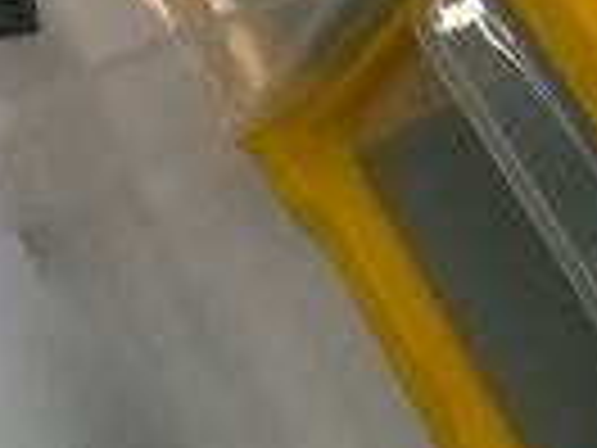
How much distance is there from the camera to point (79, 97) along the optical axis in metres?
0.157

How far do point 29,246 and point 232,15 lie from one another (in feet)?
0.349

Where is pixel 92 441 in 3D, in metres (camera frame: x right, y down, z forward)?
(-0.049, 0.052, 0.233)

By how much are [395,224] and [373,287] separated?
16 millimetres

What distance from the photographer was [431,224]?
0.235 m

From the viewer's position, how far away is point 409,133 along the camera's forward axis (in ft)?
0.742

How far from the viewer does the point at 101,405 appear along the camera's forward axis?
0.235 meters

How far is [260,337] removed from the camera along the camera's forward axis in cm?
25.3

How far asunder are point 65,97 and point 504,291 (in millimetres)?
110

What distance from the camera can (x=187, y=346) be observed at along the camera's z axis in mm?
246

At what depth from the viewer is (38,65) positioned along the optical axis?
9.98 inches

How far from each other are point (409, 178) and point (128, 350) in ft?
0.253

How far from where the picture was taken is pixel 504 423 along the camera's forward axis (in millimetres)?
239

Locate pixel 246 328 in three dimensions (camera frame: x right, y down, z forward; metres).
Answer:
(-0.014, 0.026, 0.253)

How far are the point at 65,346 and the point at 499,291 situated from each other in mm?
98

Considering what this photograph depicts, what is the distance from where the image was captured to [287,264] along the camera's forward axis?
261 mm

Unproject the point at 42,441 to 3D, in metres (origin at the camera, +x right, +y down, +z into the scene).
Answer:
(-0.060, 0.052, 0.229)
